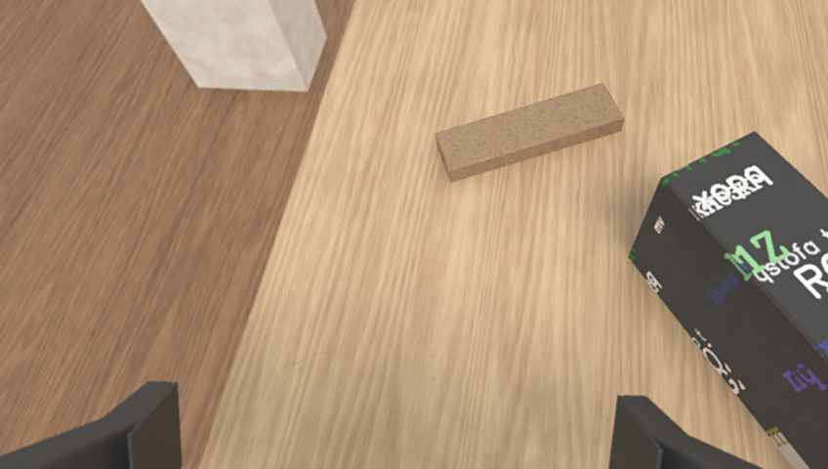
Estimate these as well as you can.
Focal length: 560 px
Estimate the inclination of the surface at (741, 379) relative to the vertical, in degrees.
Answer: 0 degrees.
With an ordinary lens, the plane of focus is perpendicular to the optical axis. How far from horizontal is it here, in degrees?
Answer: 30 degrees.
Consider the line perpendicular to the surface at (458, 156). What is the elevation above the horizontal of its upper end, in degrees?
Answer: 90 degrees.
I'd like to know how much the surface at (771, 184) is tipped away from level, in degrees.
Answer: 0 degrees.
